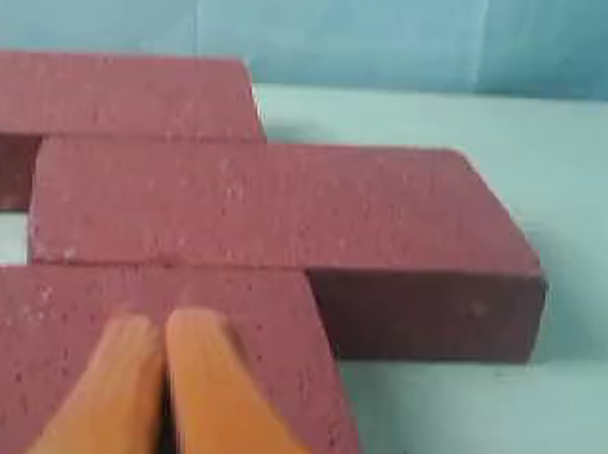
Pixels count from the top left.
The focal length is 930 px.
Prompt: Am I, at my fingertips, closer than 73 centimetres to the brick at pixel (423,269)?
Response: yes

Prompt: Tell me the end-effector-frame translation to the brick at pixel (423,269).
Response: right: 11.4 centimetres / down: 13.0 centimetres / forward: 26.6 centimetres

